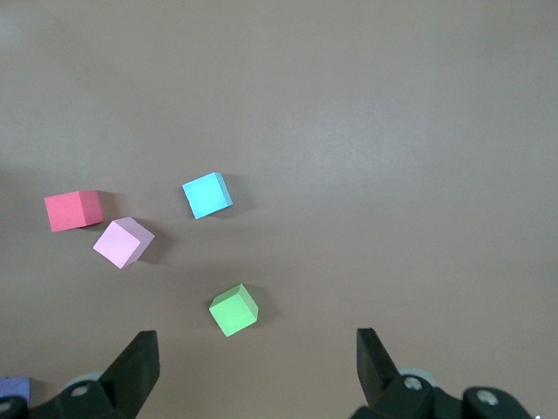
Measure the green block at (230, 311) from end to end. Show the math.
Physical span ≈ 7.3 cm
Endpoints: (216, 319), (253, 299)
Span in pixels = √((253 - 216)² + (319 - 299)²) = 42 px
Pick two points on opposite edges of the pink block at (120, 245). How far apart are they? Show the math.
Physical span ≈ 7.6 cm
Endpoints: (110, 260), (137, 223)
Span in pixels = √((137 - 110)² + (260 - 223)²) = 46 px
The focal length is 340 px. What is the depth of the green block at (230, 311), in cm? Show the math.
Depth = focal length · physical span / span in pixels = 340 · 7.3 / 42 = 59.1 cm
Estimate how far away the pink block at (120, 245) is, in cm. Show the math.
Depth = focal length · physical span / span in pixels = 340 · 7.6 / 46 = 56.2 cm
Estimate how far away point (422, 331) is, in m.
0.637
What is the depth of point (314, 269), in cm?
62.8
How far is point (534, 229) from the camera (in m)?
0.617
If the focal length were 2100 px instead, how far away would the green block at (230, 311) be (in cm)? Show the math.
Depth = focal length · physical span / span in pixels = 2100 · 7.3 / 42 = 365.0 cm
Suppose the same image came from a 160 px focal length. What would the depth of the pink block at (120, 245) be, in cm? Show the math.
Depth = focal length · physical span / span in pixels = 160 · 7.6 / 46 = 26.4 cm
